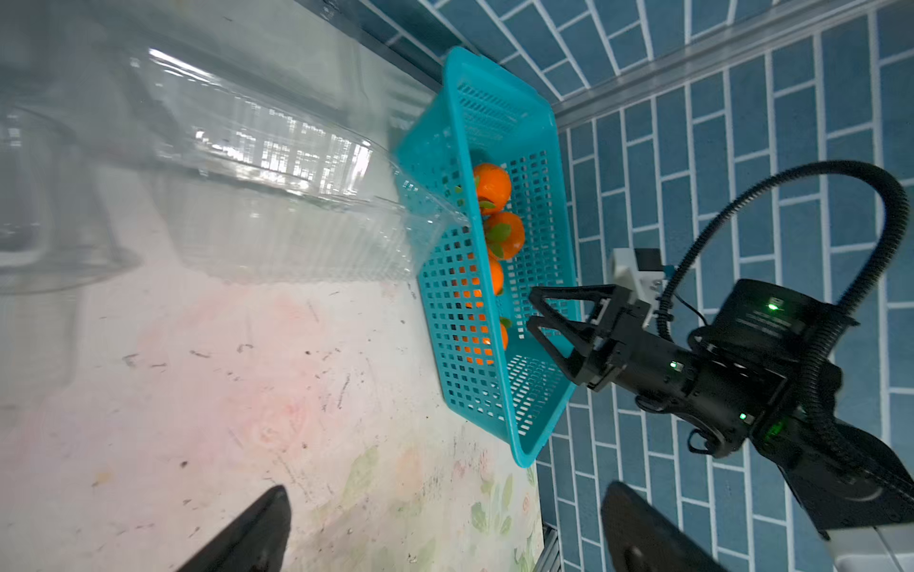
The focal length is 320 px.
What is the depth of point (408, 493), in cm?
33.2
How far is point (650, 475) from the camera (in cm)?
54.3
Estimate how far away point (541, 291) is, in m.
0.296
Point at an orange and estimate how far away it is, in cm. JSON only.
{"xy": [493, 181], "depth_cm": 38.9}
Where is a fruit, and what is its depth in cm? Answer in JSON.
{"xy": [502, 227], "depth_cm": 39.5}
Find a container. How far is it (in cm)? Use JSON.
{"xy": [487, 120], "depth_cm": 38.1}
